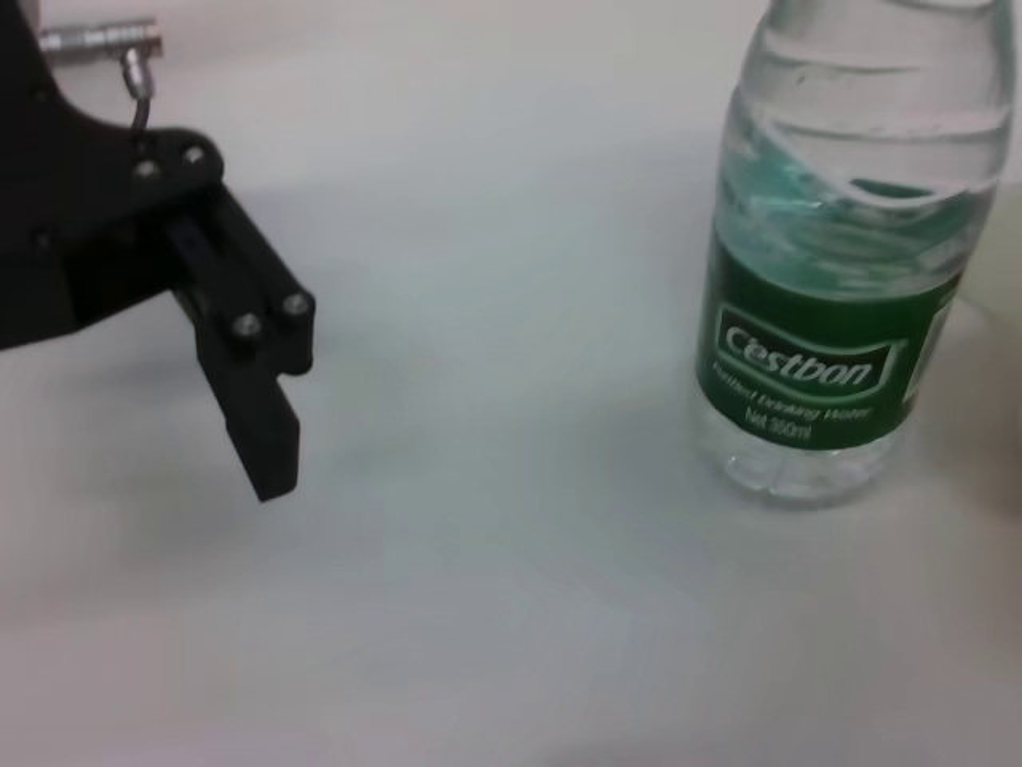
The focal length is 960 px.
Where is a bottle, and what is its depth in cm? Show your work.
Location: (847, 286)
Edges: (713, 229), (968, 261)
Size in the image = √((968 − 713)² + (261 − 229)²) = 257 px
Real size ≈ 5.5 cm
Depth = focal length × real size / size in the image = 960 × 5.5 / 257 = 20.5 cm
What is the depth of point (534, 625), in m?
0.250
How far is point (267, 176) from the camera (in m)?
0.390
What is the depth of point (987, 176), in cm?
19.9
